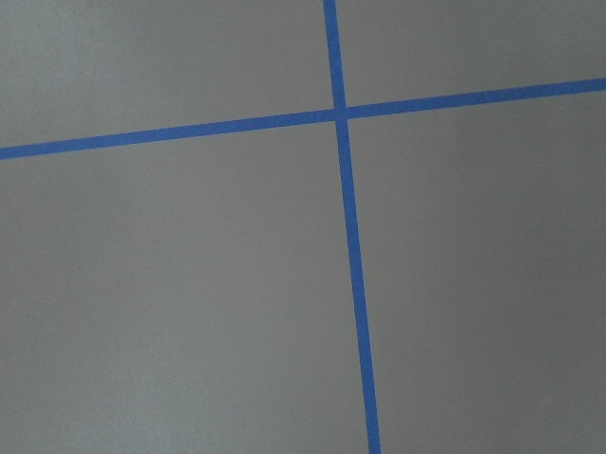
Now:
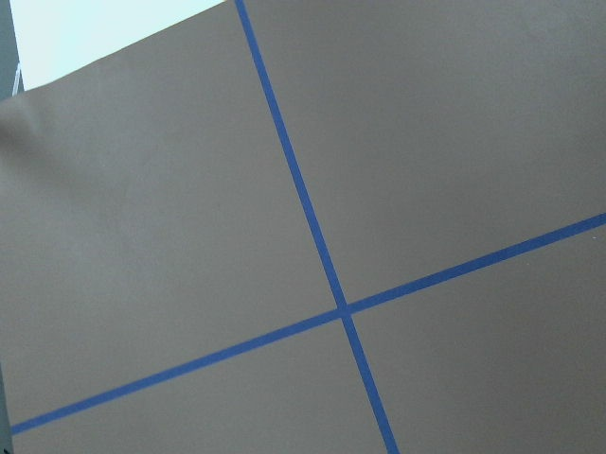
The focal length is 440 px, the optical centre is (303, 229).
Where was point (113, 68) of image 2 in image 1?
out of view
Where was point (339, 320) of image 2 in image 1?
[333, 122]
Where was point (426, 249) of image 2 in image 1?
[454, 63]
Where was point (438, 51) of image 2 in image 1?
out of view
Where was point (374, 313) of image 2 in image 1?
[373, 124]
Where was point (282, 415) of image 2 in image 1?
[242, 214]
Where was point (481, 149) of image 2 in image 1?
out of view
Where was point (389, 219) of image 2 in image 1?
[421, 17]
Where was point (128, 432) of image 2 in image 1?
[52, 199]
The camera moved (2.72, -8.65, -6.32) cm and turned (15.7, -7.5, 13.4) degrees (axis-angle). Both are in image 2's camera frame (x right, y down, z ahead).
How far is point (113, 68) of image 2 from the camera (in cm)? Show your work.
In image 1: out of view, so can't triangulate
Estimated depth ≈ 56.2 cm
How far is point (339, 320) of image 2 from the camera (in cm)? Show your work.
In image 1: (333, 122)
Lens distortion: small
Without the rotation = (333, 122) rotated by (-15.7, 7.5, -13.4) degrees = (378, 232)
Parallax in y = 232 − 320 = -88 px
Pixels from centre = 232 − 229 = 3 px
Depth = (focal length × move down − pixels from centre × move ahead) ÷ parallax = (440 × (-8.65) − 3 × (-6.32)) ÷ (-88) = (-3806 − (-18.96)) ÷ (-88) = -3787.04 ÷ (-88) = 43.0 cm
